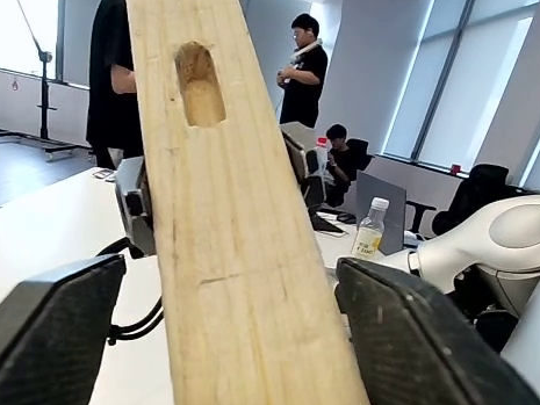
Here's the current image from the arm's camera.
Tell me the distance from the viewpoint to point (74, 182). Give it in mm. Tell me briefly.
In camera coordinates, point (74, 182) has a depth of 1166 millimeters.
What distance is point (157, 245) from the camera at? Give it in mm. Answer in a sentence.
The distance from the camera to point (157, 245) comes out to 87 millimeters.
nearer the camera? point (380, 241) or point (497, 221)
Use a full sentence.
When point (380, 241) and point (497, 221) are compared by distance to the camera, the closer is point (497, 221).
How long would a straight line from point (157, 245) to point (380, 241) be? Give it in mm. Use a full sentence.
The real-world distance between point (157, 245) and point (380, 241) is approximately 1015 millimeters.
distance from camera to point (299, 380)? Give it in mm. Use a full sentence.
Judging by eye, point (299, 380) is 70 millimeters from the camera.
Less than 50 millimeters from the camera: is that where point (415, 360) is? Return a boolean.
false
